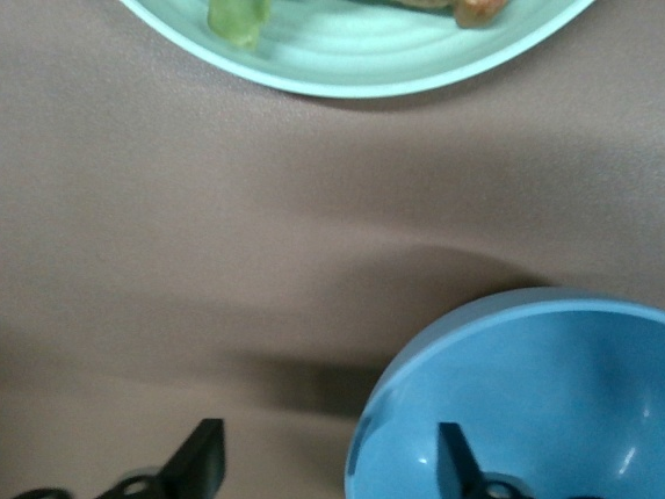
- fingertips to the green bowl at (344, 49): 0.140 metres
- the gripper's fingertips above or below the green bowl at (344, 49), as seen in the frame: below
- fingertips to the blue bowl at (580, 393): 0.107 metres
